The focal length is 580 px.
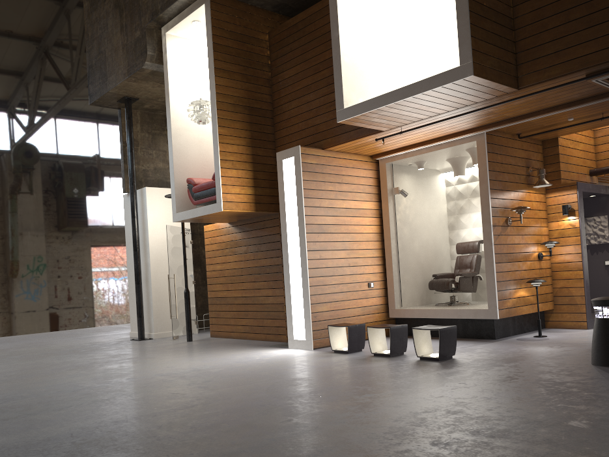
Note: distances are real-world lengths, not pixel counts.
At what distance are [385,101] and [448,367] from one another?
3.17 metres

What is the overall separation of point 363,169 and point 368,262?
1.56 meters

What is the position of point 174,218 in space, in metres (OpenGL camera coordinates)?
(-2.31, 0.18, -10.29)

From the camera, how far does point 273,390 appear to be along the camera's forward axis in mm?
5636

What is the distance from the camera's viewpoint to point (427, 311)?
9107 millimetres

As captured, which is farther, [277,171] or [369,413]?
[277,171]

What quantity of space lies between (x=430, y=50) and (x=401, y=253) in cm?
327

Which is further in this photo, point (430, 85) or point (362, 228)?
point (362, 228)

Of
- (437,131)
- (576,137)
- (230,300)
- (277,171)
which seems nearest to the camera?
(437,131)

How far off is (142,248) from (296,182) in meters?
4.98

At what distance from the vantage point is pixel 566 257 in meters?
9.21

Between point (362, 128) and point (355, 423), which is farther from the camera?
point (362, 128)

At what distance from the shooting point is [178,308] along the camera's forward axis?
11.8 meters

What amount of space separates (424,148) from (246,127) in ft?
9.55

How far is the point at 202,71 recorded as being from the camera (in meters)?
10.9

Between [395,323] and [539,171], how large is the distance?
3358 mm

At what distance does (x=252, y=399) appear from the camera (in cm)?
523

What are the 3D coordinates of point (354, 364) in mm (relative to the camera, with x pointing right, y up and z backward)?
(601, -1651, -6917)

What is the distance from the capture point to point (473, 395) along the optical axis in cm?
486

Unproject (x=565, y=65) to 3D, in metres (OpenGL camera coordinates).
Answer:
(2.78, 1.73, -6.30)

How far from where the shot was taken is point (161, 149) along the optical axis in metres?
13.4

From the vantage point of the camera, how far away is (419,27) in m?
8.72

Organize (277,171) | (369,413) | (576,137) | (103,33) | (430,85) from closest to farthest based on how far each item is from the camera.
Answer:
(369,413) → (430,85) → (277,171) → (576,137) → (103,33)
